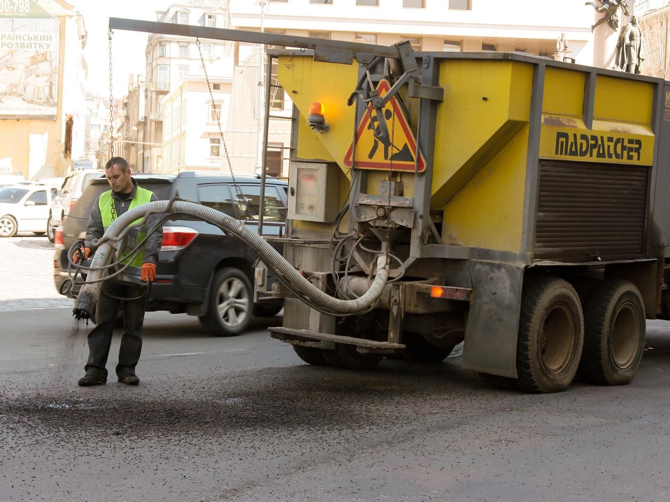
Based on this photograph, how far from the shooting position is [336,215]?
8352 mm

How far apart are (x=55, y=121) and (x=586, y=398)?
60.1m

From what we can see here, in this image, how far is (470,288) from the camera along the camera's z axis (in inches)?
297

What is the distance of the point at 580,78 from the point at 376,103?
179 centimetres

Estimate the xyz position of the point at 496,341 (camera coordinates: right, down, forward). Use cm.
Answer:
(129, 72, 743)

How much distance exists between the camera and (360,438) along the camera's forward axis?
20.1 feet

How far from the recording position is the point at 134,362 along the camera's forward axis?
7738 millimetres

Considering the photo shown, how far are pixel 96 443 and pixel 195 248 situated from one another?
15.6 feet

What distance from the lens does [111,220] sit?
7723 mm

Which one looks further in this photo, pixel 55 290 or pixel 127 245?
pixel 55 290

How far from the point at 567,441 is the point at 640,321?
287 centimetres

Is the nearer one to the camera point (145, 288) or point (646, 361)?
point (145, 288)

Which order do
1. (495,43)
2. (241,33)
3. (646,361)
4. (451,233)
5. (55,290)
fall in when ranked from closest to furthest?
1. (241,33)
2. (451,233)
3. (646,361)
4. (55,290)
5. (495,43)

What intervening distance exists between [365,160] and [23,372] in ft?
11.5

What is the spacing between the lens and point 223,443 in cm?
592

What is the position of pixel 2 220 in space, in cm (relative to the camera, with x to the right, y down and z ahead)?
(-1052, -97, 2951)

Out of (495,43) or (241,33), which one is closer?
(241,33)

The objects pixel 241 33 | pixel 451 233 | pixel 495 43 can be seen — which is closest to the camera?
pixel 241 33

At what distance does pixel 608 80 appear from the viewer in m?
7.99

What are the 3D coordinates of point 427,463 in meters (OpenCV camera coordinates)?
(0.56, 1.28, 5.60)

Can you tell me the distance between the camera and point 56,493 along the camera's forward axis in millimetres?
4870

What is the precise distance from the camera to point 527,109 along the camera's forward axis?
7227 millimetres

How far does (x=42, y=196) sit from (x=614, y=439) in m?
26.6
